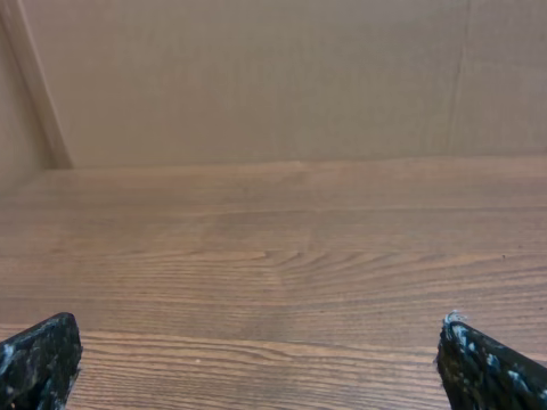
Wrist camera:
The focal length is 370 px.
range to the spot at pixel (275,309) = 13.2 in
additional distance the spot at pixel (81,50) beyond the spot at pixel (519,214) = 6.4 in
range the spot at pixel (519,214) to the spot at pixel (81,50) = 26.4 in
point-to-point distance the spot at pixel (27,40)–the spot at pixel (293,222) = 21.2 in
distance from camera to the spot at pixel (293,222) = 18.1 in
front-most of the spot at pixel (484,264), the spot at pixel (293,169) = the spot at pixel (484,264)
